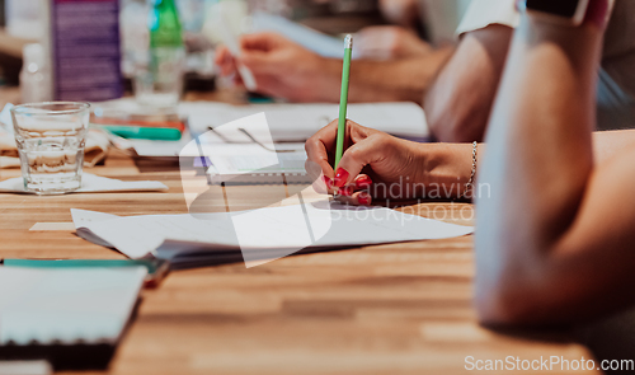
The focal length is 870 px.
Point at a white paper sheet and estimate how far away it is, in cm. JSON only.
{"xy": [258, 229], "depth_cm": 81.7}
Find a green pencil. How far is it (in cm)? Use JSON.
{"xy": [343, 99], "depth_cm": 92.0}
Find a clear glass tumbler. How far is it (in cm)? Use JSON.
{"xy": [51, 145], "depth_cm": 97.4}
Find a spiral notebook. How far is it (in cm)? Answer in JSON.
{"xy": [258, 164], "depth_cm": 103.5}
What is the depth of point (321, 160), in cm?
93.3
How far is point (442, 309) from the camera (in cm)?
68.9
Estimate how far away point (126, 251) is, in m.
0.773
